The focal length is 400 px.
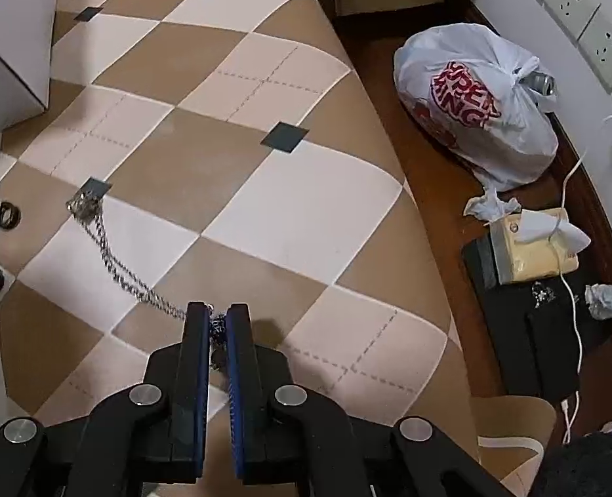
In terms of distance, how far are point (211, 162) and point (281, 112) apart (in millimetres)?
36

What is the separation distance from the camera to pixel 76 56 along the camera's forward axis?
0.561 feet

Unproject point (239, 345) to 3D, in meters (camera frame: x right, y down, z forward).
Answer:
(-0.016, 0.024, 0.097)

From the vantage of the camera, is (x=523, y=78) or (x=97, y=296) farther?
(x=523, y=78)

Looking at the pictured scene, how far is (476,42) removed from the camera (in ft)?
1.78

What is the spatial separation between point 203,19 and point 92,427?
0.620ft

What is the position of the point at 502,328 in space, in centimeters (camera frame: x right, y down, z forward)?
(30.4, 12.4, 55.8)

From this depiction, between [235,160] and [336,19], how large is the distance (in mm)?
710

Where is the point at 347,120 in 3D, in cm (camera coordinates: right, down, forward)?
(1.8, -5.2, 15.9)

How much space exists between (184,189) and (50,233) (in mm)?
63

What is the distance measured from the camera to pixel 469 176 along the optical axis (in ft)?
2.09

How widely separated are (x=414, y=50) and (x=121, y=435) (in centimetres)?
68.9

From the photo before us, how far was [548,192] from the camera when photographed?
0.62 metres

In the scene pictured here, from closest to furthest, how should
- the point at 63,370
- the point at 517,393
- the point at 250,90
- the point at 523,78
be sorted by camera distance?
the point at 63,370 < the point at 250,90 < the point at 523,78 < the point at 517,393

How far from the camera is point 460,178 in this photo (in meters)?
0.64

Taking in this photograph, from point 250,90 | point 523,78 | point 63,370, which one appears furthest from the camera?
point 523,78

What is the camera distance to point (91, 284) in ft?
0.46

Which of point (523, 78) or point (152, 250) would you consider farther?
point (523, 78)

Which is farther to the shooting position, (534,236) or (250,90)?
(534,236)

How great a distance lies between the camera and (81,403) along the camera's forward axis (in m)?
0.13

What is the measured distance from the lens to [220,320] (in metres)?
0.13

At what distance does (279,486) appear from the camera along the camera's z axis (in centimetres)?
12.5

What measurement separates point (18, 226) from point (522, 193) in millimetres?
699
